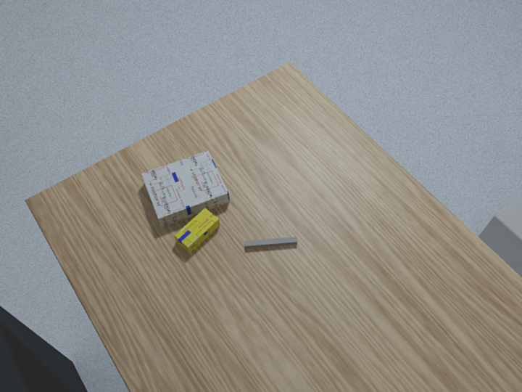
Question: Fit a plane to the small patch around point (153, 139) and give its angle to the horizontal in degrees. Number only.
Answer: 0

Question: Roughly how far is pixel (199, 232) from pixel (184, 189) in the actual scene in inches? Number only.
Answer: 4.2

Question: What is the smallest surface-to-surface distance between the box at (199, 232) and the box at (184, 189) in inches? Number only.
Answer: 0.3

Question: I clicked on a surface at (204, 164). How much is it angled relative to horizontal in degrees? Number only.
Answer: 0

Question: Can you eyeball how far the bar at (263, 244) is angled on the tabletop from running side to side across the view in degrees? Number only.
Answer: 5

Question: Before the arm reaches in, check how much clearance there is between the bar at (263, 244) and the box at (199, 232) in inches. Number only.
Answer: 2.7

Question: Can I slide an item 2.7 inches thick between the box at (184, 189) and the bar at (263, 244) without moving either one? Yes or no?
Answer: yes

